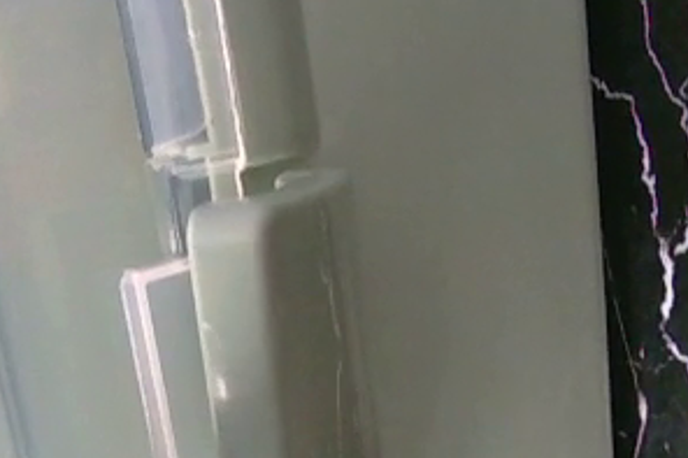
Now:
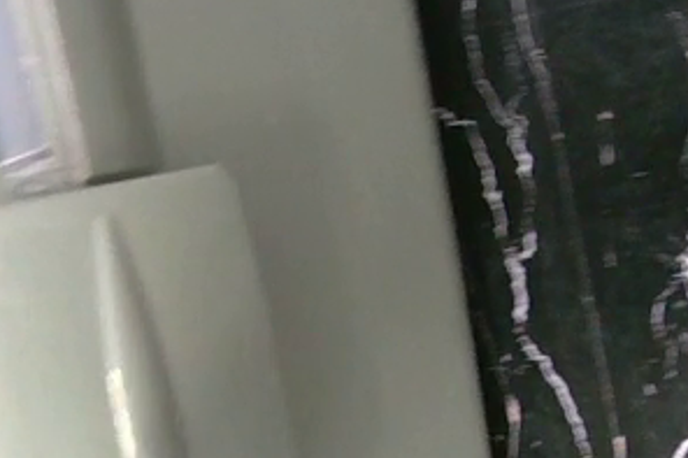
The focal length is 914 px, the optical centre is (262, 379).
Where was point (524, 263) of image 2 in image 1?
[675, 257]
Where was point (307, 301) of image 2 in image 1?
[454, 296]
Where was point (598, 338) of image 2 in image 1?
out of view
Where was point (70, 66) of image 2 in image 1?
[234, 39]
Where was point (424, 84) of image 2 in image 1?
[584, 52]
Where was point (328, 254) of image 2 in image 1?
[477, 244]
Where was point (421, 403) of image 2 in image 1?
[554, 401]
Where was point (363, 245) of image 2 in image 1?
[512, 233]
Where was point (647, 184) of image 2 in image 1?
out of view
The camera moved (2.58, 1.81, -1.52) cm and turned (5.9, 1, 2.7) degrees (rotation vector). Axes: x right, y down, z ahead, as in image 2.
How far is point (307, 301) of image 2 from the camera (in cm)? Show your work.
Same point in image 1: (454, 296)
Lens distortion: small
Without the rotation = (454, 296) rotated by (-5.9, -1, -2.7) degrees = (435, 382)
Parallax in x = 435 - 307 = 128 px
Pixels from centre = 435 - 262 = 173 px
Depth = (focal length × move right - pixels from centre × move ahead) / parallax = (914 × 2.58 - 173 × (-1.52)) / 128 = (2358.12 - (-262.96)) / 128 = 2621.08 / 128 = 20.5 cm
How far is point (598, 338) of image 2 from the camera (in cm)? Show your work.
Same point in image 1: out of view, so can't triangulate
Estimated depth ≈ 21.5 cm
